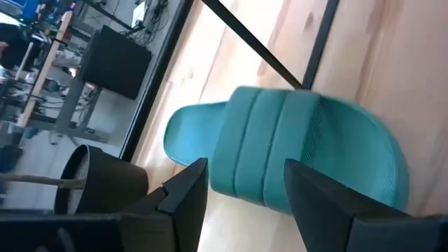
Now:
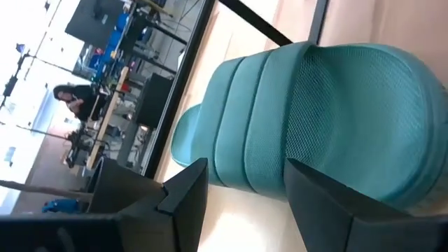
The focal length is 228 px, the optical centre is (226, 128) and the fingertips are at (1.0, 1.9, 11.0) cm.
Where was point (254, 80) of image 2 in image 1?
[274, 117]
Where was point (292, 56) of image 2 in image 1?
[309, 107]
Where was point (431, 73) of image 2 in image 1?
[399, 147]
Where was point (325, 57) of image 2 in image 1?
[325, 105]
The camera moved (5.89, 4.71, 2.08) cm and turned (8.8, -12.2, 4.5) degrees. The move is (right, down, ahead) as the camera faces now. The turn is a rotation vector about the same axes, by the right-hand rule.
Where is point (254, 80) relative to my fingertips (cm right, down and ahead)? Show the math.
Match in image 1: (274, 117)
Lens distortion: small
With the camera's turn undone = (274, 117) rotated by (-8.8, 12.2, -4.5) degrees = (329, 147)
Disparity in x = 329 - 254 = 75 px
Pixels from centre = 329 - 226 = 103 px
Depth = (focal length * move right - pixels from centre * move ahead) / disparity = (228 * 5.89 - 103 * 2.08) / 75 = (1342.92 - 214.24) / 75 = 1128.68 / 75 = 15.0 cm
Right of the camera = (x - centre x) * depth / focal length = (254 - 226) * 15.0 / 228 = 1.8 cm
Down from the camera = (y - centre y) * depth / focal length = (80 - 128) * 15.0 / 228 = -3.2 cm
From the fingertips = (right, down, depth) - fingertips = (1.8, -3.2, 15.0) - (1.0, 1.9, 11.0) = (0.8, -5.1, 4.0) cm
Between the fingers? no
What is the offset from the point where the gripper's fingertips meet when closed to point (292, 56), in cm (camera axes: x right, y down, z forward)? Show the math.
Match in image 1: (309, 107)
Lens distortion: small
With the camera's turn undone = (309, 107) rotated by (-8.8, 12.2, -4.5) degrees = (368, 133)
Disparity in y = 133 - 56 = 77 px
Pixels from centre = 133 - 128 = 5 px
Depth = (focal length * move down - pixels from centre * move ahead) / disparity = (228 * 4.71 - 5 * 2.08) / 77 = (1073.88 - 10.4) / 77 = 1063.48 / 77 = 13.8 cm
Right of the camera = (x - centre x) * depth / focal length = (292 - 226) * 13.8 / 228 = 4.0 cm
Down from the camera = (y - centre y) * depth / focal length = (56 - 128) * 13.8 / 228 = -4.4 cm
From the fingertips = (right, down, depth) - fingertips = (4.0, -4.4, 13.8) - (1.0, 1.9, 11.0) = (3.0, -6.3, 2.8) cm
Between the fingers? no
